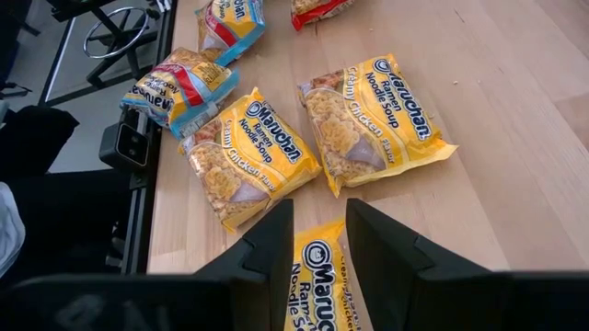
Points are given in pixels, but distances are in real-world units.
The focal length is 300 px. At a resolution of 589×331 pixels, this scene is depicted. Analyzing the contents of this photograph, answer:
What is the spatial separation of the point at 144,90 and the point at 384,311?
14.96 inches

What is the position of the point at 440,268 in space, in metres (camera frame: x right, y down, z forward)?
(0.030, 0.020, 0.060)

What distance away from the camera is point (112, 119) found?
67.84 inches

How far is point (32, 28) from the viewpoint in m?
2.61

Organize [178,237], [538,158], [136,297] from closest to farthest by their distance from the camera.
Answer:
[136,297]
[538,158]
[178,237]

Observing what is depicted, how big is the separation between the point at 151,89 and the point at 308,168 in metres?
0.22

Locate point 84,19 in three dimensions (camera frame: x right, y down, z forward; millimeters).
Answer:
(-1707, -1197, 2430)

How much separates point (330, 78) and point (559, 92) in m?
0.22

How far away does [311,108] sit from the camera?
304 mm

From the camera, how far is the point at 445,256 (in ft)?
0.21

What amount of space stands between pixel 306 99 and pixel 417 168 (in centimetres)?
12.9

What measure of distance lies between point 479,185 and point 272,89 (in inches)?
9.91

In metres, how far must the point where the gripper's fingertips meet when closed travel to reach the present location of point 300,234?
0.14

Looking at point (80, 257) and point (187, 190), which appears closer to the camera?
point (187, 190)

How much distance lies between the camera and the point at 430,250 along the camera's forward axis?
68 mm

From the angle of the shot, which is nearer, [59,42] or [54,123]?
[54,123]

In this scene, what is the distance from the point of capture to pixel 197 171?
311mm

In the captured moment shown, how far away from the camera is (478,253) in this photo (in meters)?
0.24

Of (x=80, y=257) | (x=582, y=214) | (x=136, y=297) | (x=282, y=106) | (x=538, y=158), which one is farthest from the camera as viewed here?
(x=80, y=257)

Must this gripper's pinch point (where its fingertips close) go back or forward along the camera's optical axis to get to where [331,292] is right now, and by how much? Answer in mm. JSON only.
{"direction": "forward", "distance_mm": 113}

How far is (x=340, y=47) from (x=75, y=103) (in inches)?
83.56

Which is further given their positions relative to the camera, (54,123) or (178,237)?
(54,123)

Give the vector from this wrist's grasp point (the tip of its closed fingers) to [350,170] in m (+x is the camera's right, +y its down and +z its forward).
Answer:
(0.041, -0.014, 0.162)

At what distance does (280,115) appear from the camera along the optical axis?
14.12 inches

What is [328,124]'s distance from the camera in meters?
0.29

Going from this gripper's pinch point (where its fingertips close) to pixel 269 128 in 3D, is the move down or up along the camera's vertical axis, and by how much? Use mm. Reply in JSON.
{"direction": "up", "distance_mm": 59}

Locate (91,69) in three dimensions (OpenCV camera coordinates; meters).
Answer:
(-1.383, -0.664, 2.042)
